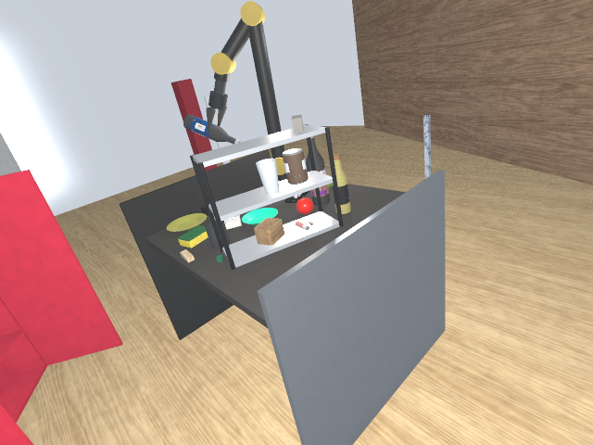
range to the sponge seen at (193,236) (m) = 1.3
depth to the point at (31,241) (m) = 1.6
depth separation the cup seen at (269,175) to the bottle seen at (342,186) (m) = 0.2
